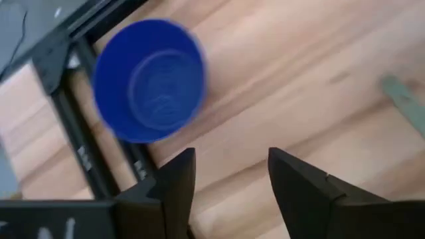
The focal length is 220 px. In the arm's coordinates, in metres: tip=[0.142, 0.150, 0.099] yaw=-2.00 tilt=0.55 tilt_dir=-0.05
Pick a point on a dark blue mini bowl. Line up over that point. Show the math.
Dark blue mini bowl: at (147, 79)
Where the gripper would land: (250, 157)
Offset right in the picture ≈ -0.112 m
Offset up in the picture ≈ 0.089 m
Picture right, in the arm's axes = (cos(yaw), sin(yaw)) = (cos(-2.00), sin(-2.00)) = (-0.416, -0.909)
Picture up, in the arm's axes = (-sin(yaw), cos(yaw)) = (0.909, -0.416)
Move = offset right × picture right + offset up × picture up = -0.112 × (-0.416, -0.909) + 0.089 × (0.909, -0.416) = (0.127, 0.065) m
Target = tip + move = (0.142, 0.150) + (0.127, 0.065) = (0.269, 0.215) m
Distance to move = √(0.127² + 0.065²) = 0.143 m
Lined up before the move (within 0.02 m)? 0.143 ≥ 0.02, so no
